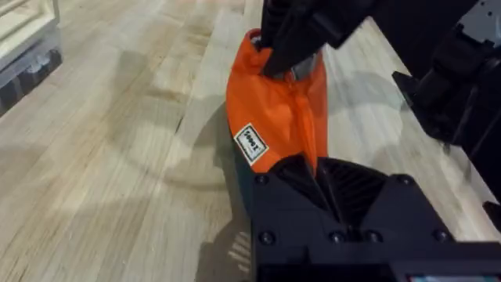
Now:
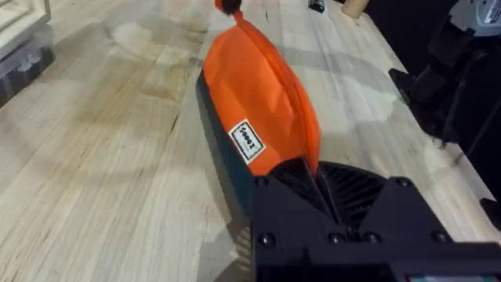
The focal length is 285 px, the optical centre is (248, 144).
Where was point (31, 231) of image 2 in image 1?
[40, 228]
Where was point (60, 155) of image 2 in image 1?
[68, 155]
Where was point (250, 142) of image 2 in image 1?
[253, 145]
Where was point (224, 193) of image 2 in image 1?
[227, 193]
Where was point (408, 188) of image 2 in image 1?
[409, 185]
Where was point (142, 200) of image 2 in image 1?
[147, 200]
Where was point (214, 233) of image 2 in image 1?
[216, 232]
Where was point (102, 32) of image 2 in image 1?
[108, 34]
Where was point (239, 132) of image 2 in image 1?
[243, 136]
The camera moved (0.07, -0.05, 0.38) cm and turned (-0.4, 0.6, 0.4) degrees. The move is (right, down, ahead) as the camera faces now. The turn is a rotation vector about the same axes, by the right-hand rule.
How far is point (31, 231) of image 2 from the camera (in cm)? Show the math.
Same point in image 1: (40, 228)
Lens distortion: small
Without the rotation = (40, 228) rotated by (0.4, -0.6, -0.4) degrees = (36, 228)
Shift in x = 36 - 31 = 5 px, too small to triangulate
Depth by eye ≈ 18.5 cm
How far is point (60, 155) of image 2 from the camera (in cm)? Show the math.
Same point in image 1: (68, 155)
Lens distortion: small
Without the rotation = (68, 155) rotated by (0.4, -0.6, -0.4) degrees = (64, 154)
Shift in x = 64 - 60 = 4 px, too small to triangulate
Depth by eye ≈ 22.8 cm
